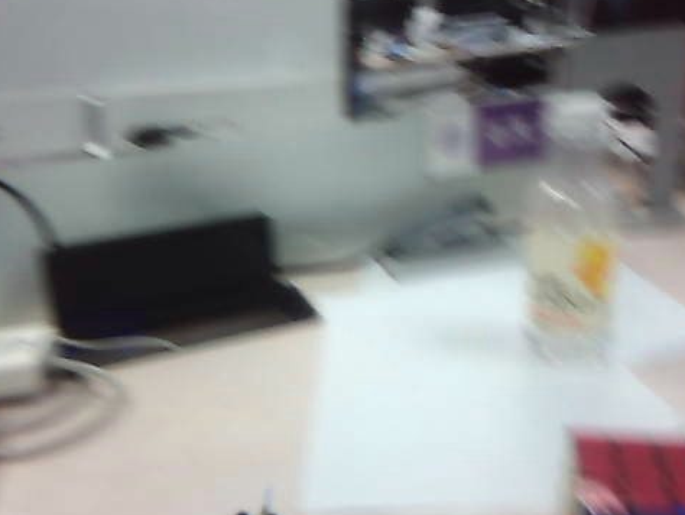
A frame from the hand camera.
Between the surface at (x=203, y=146) and the surface at (x=44, y=514), the one more in the foreground is the surface at (x=44, y=514).
Out of the surface at (x=166, y=465) and the surface at (x=652, y=350), closest to the camera is the surface at (x=166, y=465).
The scene depth at the surface at (x=129, y=446) is 45 cm.
From the lens, the surface at (x=412, y=278) is about 70 cm away.
The Euclidean distance from the surface at (x=412, y=278) to the surface at (x=166, y=465) measures 35 cm.
From the viewpoint of this photo, the surface at (x=250, y=77) is 82 cm away.
